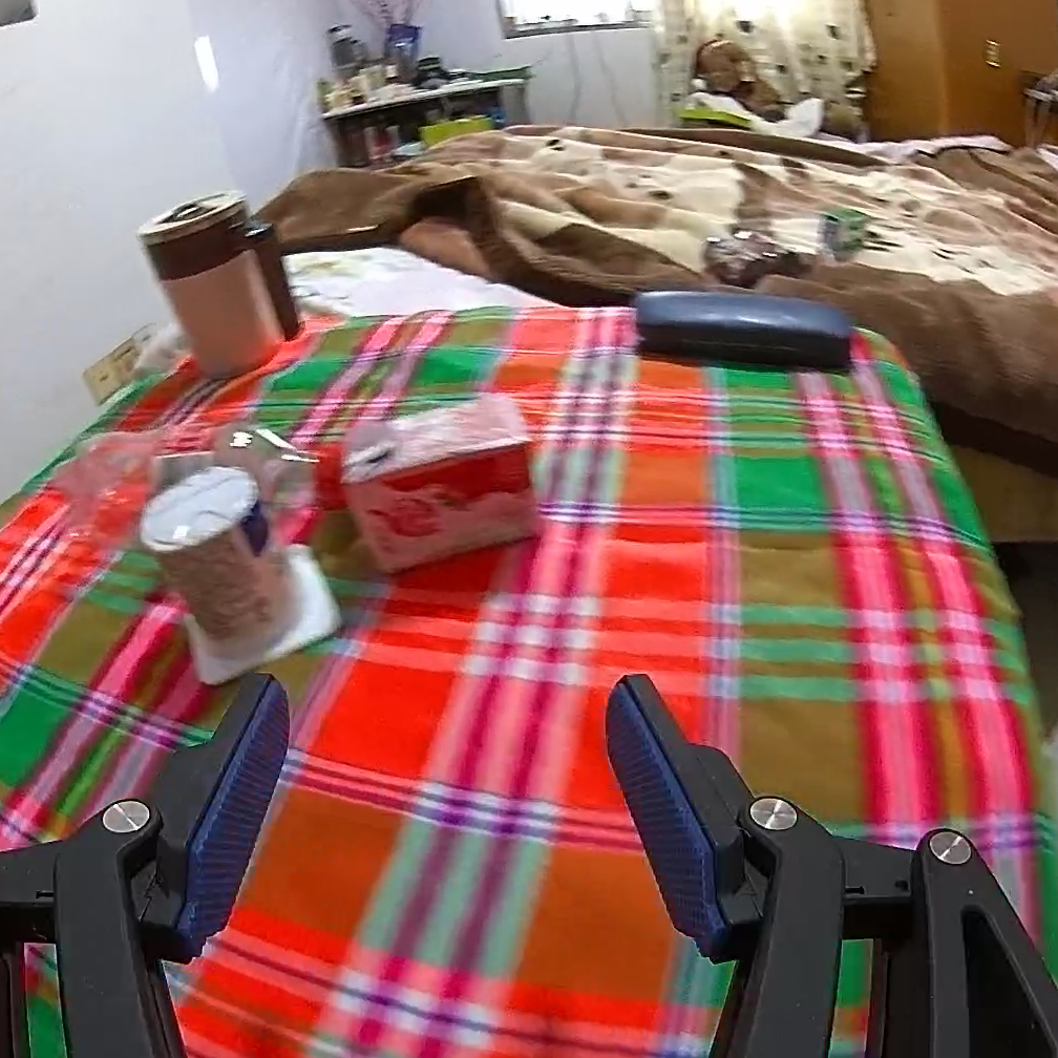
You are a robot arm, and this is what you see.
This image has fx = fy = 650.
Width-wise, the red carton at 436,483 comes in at 7.0 cm.
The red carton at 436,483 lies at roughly 24.3 cm from the camera.
